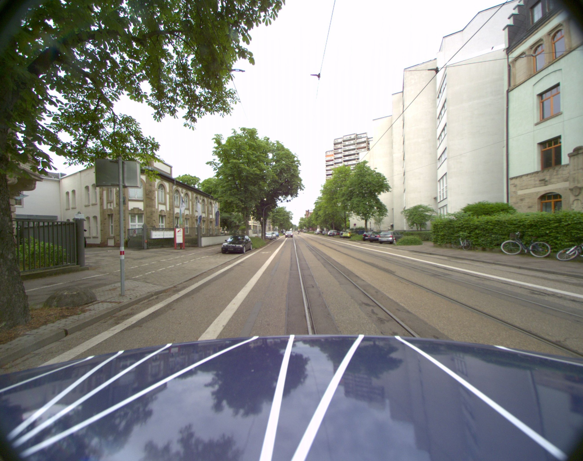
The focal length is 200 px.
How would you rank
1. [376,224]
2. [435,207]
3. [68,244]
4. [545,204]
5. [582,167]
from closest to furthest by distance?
[68,244]
[582,167]
[545,204]
[435,207]
[376,224]

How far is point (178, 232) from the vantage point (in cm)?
1714

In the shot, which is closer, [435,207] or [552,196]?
[552,196]

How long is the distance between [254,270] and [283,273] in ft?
5.89

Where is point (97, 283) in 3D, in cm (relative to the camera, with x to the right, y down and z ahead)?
(-655, 171, 688)

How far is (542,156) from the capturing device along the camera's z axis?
47.3 ft

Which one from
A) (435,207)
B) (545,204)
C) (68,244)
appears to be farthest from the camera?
(435,207)

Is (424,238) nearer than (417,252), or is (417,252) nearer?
(417,252)

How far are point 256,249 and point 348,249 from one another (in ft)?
28.2

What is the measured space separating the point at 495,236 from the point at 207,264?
16.1 metres

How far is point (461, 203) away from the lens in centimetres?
2243

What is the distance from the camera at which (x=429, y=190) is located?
29.7 m

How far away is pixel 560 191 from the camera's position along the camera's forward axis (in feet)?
43.4

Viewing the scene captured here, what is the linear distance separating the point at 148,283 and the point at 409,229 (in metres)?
32.9

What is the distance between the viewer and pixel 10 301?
126 inches

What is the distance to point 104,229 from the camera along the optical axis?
21.6 metres

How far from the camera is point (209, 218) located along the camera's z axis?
118 feet

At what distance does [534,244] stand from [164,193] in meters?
30.2

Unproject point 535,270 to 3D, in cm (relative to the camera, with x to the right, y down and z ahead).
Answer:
(891, 139, 750)

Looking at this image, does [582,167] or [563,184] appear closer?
[582,167]

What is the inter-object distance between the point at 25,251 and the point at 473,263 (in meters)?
21.9

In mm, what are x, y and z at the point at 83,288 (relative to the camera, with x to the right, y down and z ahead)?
(-6440, 1717, 6299)

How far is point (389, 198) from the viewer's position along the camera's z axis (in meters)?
43.7
